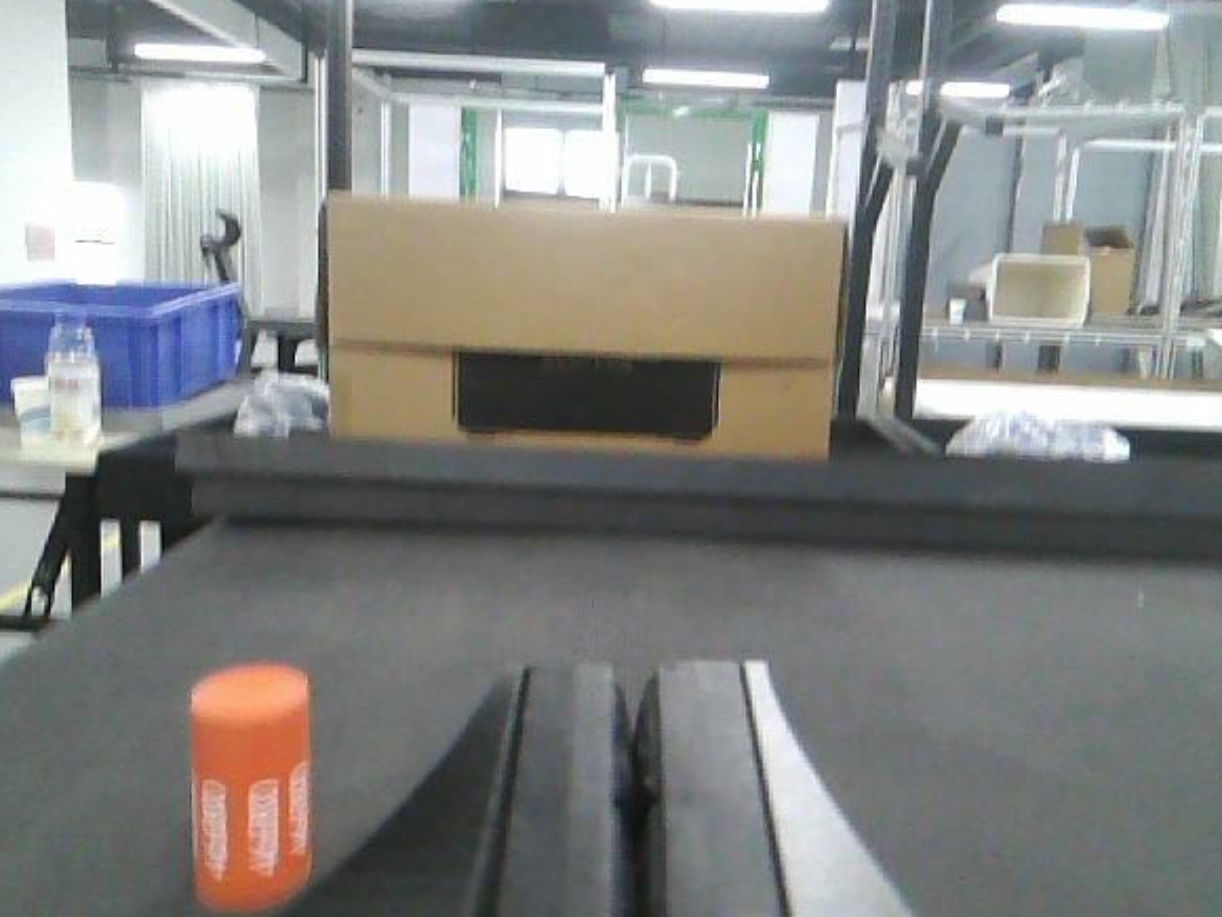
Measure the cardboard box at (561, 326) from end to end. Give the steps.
Actual span ≈ 46.5 cm
Edges: (328, 315), (835, 341)
Span in the image = sqrt((835 - 328)^2 + (341 - 315)^2) = 508 px
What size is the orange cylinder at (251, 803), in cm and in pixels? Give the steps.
Actual span ≈ 9.6 cm
Edges: (251, 665), (251, 909)
Span in the image = 909 - 665 = 244 px
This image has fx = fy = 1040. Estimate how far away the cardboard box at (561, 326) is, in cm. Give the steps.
Distance from the camera = focal length * actual span / span in the image = 1040 * 46.5 / 508 = 95.2 cm
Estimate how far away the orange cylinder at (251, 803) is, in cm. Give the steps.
Distance from the camera = focal length * actual span / span in the image = 1040 * 9.6 / 244 = 40.9 cm
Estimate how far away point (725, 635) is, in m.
0.728
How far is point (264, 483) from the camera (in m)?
0.957
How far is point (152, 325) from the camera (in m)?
1.585
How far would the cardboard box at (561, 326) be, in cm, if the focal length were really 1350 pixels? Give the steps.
Distance from the camera = focal length * actual span / span in the image = 1350 * 46.5 / 508 = 123.6 cm
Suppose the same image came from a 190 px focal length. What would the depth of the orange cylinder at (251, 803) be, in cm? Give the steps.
Distance from the camera = focal length * actual span / span in the image = 190 * 9.6 / 244 = 7.5 cm
